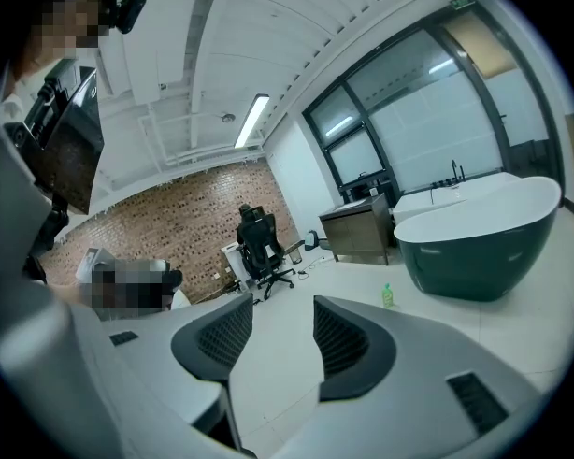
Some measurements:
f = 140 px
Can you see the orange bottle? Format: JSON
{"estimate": false}

Give the pixel coordinates of the bottle. Format: JSON
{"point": [388, 295]}

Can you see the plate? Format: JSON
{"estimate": false}

